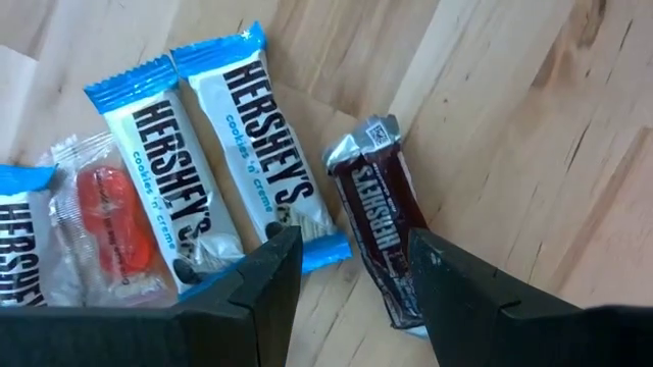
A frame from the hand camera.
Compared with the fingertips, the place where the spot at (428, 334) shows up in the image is lower.
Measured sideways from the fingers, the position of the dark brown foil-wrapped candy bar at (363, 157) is 0.2 centimetres to the right.
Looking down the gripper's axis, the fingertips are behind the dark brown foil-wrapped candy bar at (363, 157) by 1.7 centimetres.
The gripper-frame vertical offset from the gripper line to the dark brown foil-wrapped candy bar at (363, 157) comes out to 2.5 centimetres up.
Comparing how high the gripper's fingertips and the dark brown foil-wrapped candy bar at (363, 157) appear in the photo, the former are lower.
